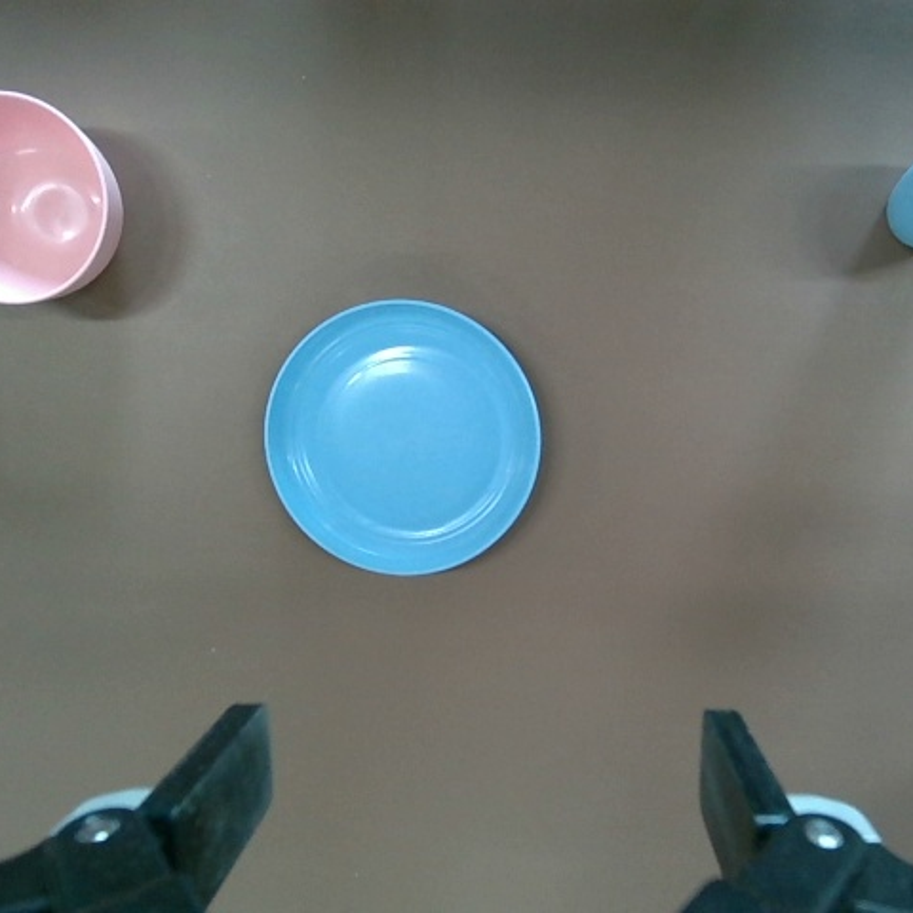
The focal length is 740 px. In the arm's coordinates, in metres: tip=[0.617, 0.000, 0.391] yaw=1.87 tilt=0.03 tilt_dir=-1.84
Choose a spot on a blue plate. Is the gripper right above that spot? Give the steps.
Blue plate: at (404, 423)
Going straight down, the gripper lands at: (535, 486)
Gap right in the image ≈ -0.097 m
Gap up in the image ≈ 0.050 m
Image right, in the arm's axes = (cos(yaw), sin(yaw)) = (cos(1.87), sin(1.87)) = (-0.295, 0.956)
Image up, in the arm's axes = (-sin(yaw), cos(yaw)) = (-0.956, -0.295)
Move = gap right * image right + gap up * image up = -0.097 * (-0.295, 0.956) + 0.050 * (-0.956, -0.295) = (-0.019, -0.107) m
New position = tip + move = (0.617, 0.000) + (-0.019, -0.107) = (0.598, -0.107) m
Distance to move = sqrt((-0.019)^2 + (-0.107)^2) = 0.109 m
Lined up (within 0.02 m)? 0.109 >= 0.02, so no
